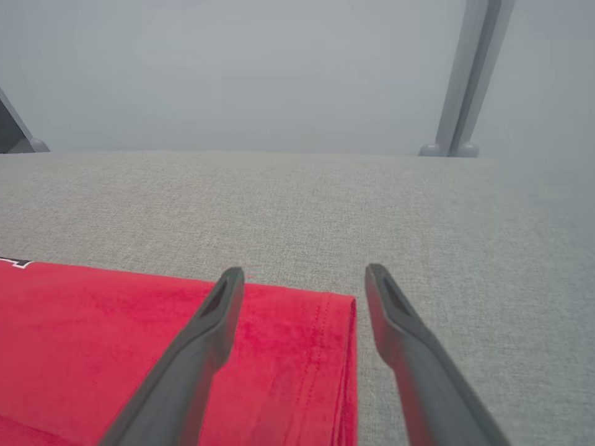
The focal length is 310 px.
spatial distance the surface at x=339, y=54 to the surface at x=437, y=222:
417mm.
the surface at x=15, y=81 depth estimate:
690mm.
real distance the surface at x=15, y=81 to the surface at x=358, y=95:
757mm.
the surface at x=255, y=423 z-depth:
126mm.
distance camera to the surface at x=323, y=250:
222mm.
